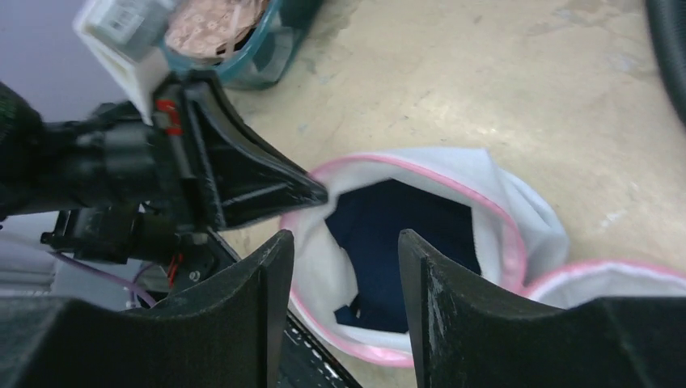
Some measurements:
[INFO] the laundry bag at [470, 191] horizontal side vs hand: right
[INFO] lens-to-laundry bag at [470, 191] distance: 0.214 meters
